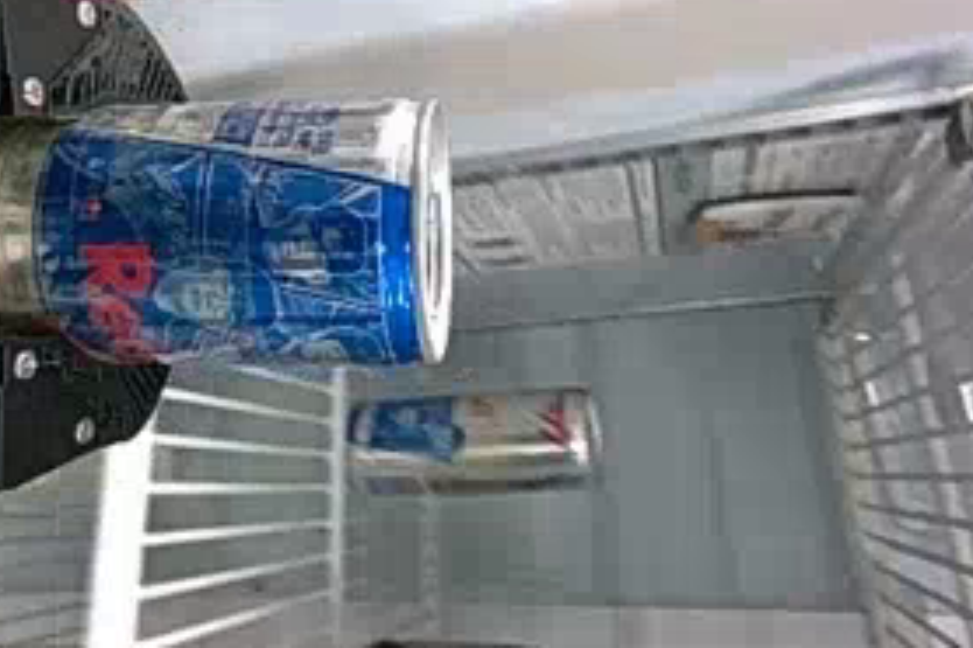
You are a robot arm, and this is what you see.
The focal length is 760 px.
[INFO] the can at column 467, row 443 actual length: 13 centimetres
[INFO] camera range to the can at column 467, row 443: 39 centimetres
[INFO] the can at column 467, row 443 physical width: 5 centimetres
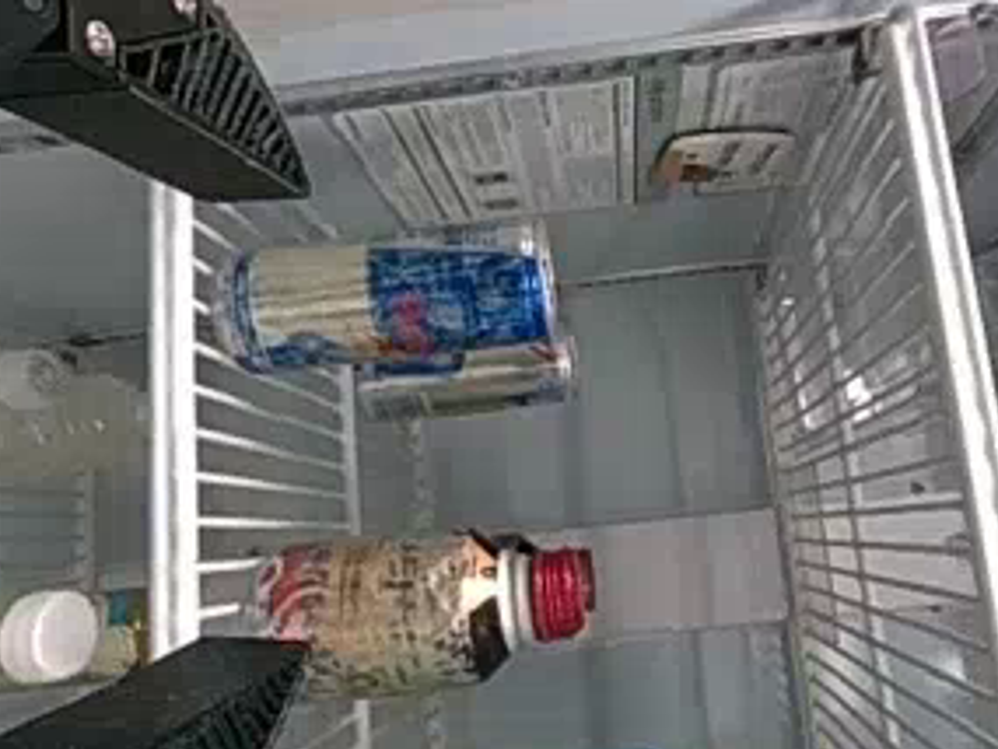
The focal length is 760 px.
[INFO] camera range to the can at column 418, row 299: 30 centimetres
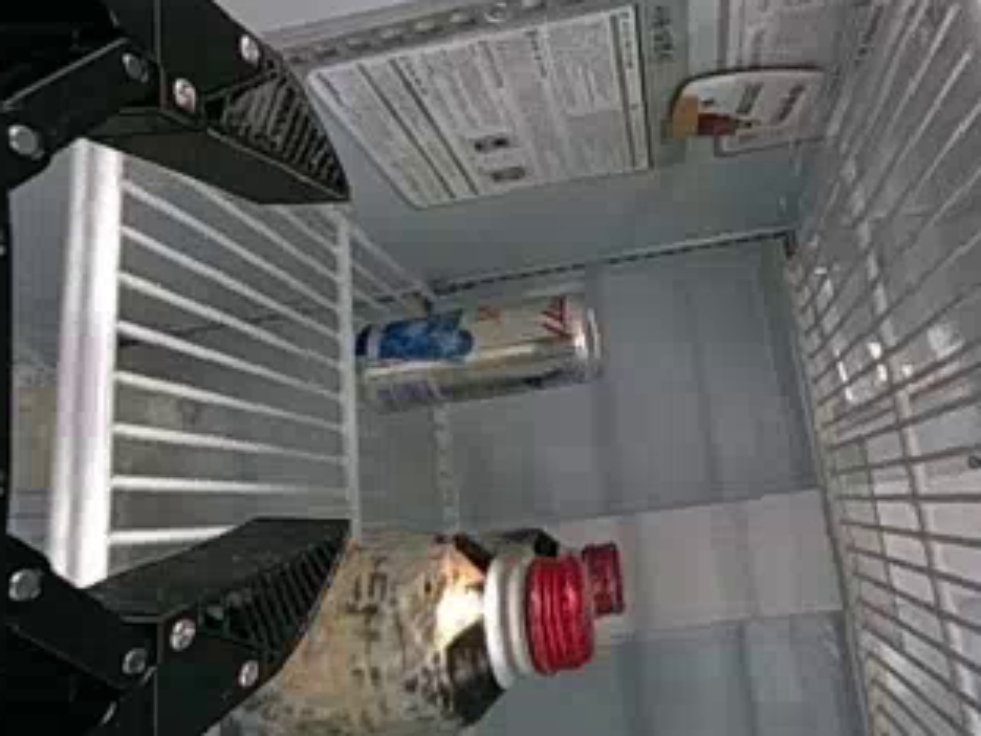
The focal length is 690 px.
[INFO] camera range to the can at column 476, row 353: 37 centimetres
